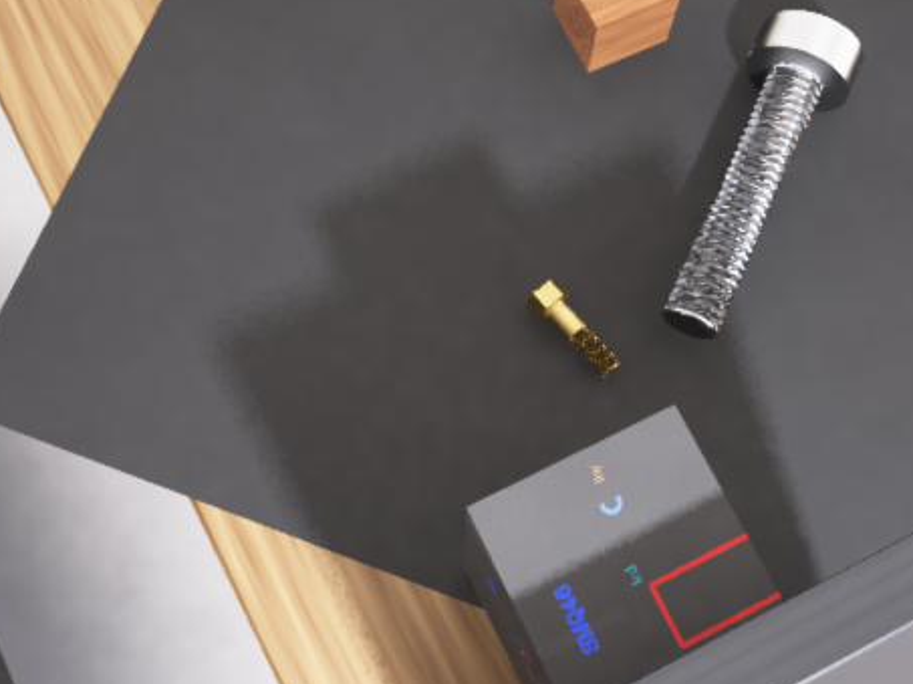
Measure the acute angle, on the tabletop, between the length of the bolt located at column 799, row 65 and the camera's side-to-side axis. 64°
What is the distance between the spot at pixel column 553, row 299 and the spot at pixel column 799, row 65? 0.119 m
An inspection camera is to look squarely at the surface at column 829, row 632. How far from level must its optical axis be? 62°
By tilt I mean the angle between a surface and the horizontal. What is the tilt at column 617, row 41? 90°
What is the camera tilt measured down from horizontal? 74°
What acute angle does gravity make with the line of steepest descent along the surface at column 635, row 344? 90°
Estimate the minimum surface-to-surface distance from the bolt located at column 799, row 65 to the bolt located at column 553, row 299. 0.020 m
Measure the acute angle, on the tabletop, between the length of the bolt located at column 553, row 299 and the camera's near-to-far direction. 39°
